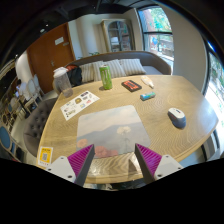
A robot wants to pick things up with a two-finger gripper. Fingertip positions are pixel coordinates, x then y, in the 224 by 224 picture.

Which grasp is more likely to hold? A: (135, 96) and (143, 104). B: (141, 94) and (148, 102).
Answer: B

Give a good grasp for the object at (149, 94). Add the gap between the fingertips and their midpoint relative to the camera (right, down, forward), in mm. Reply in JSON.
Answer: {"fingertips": [[138, 96], [149, 100]], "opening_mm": 58, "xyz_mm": [161, -68, 418]}

